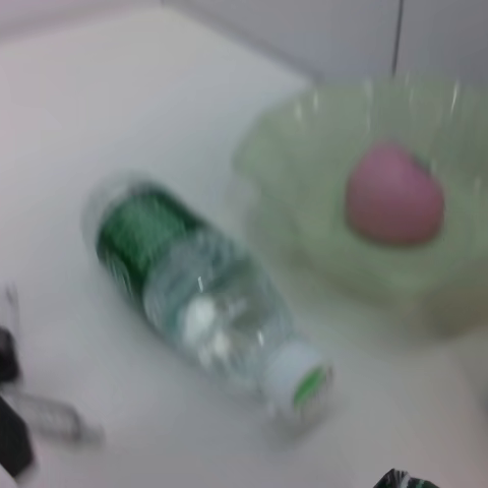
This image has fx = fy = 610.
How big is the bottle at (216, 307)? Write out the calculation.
Actual size ≈ 17.6 cm
Endpoints: (98, 188), (319, 410)
Apparent size = √((319 − 98)² + (410 − 188)²) = 313 px
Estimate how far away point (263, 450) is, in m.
0.289
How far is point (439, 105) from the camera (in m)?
0.452
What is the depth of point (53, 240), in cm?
41.8
